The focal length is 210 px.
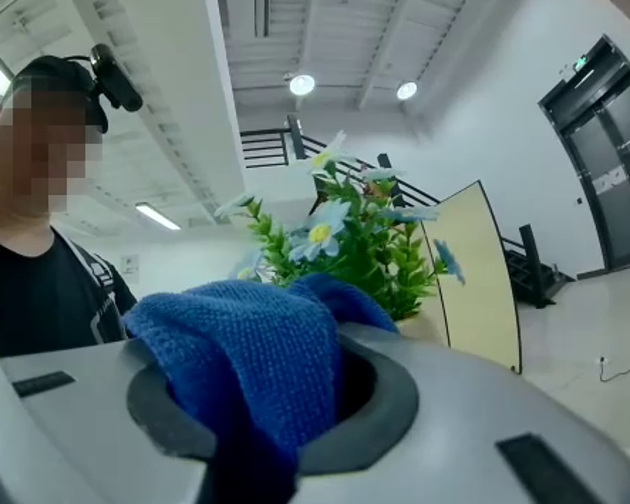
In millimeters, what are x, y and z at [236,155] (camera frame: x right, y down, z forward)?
(-740, -914, 1818)

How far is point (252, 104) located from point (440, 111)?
17.518 ft

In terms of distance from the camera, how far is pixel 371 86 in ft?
15.47

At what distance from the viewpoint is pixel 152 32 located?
518 mm

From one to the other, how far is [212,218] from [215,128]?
296.3 centimetres

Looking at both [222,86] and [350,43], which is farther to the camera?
[350,43]

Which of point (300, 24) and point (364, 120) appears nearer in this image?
point (300, 24)

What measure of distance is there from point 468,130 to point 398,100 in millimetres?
2549

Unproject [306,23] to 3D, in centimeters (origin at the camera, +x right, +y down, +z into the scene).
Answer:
(4.3, -444.6, 280.1)

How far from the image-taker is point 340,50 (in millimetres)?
3741

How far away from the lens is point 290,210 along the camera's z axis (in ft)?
11.97

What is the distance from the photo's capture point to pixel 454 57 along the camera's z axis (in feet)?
11.91

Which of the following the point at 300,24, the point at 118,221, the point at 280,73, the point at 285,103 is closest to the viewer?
the point at 300,24

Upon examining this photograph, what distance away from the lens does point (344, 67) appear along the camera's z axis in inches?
167.73

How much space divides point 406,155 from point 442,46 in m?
3.19

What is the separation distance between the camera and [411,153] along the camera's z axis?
5607 millimetres

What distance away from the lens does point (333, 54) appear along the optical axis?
3.83m
